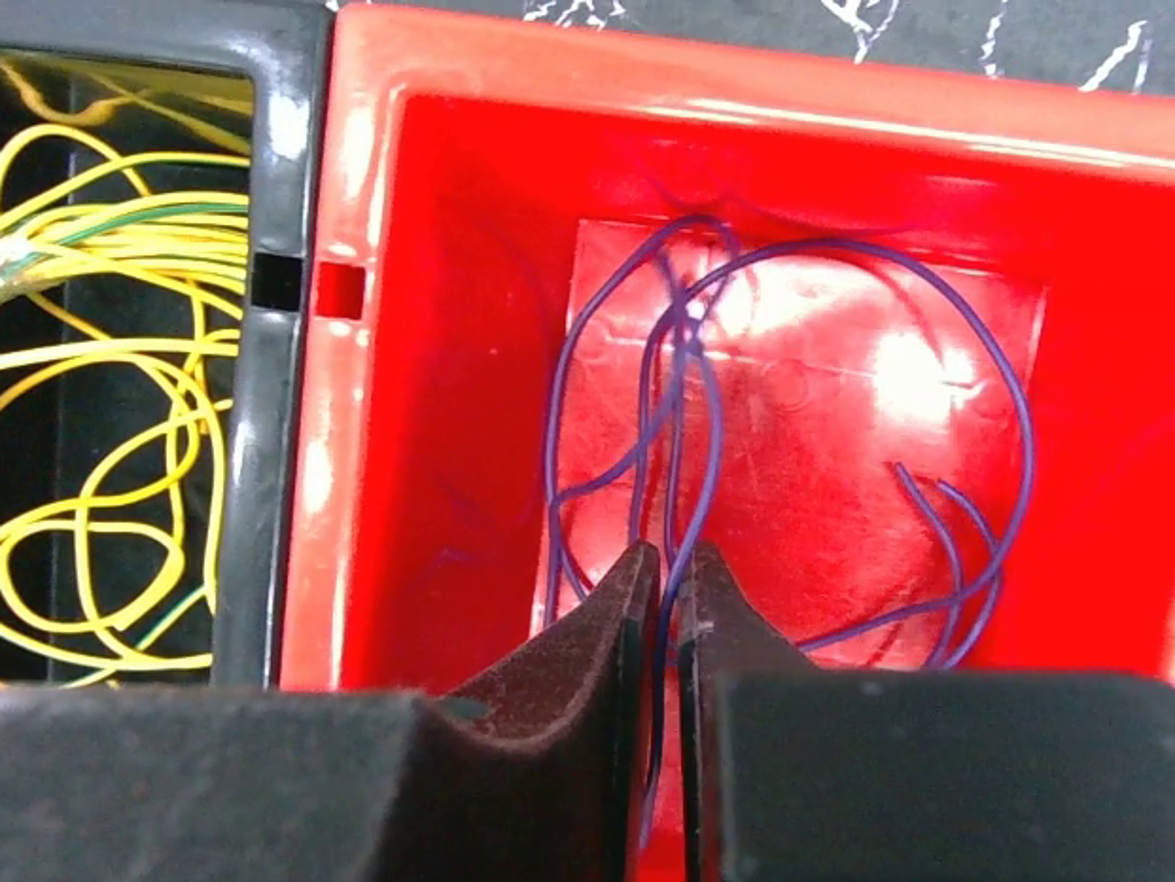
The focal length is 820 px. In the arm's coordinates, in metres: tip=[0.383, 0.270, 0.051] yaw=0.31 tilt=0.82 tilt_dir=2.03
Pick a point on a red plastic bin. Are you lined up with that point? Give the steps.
Red plastic bin: pixel (1122, 218)
Spot straight below the gripper: (687, 538)
Offset right in the picture ≈ 0.066 m
Offset up in the picture ≈ 0.051 m
Picture right, in the arm's axes = (cos(yaw), sin(yaw)) = (cos(0.31), sin(0.31)) = (0.952, 0.305)
Picture up, in the arm's axes = (-sin(yaw), cos(yaw)) = (-0.305, 0.952)
Move = offset right * picture right + offset up * picture up = 0.066 * (0.952, 0.305) + 0.051 * (-0.305, 0.952) = (0.047, 0.069) m
Target = tip + move = (0.383, 0.270) + (0.047, 0.069) = (0.430, 0.339) m
Distance to move = sqrt(0.047^2 + 0.069^2) = 0.083 m
Lined up (within 0.02 m)? 0.083 >= 0.02, so no
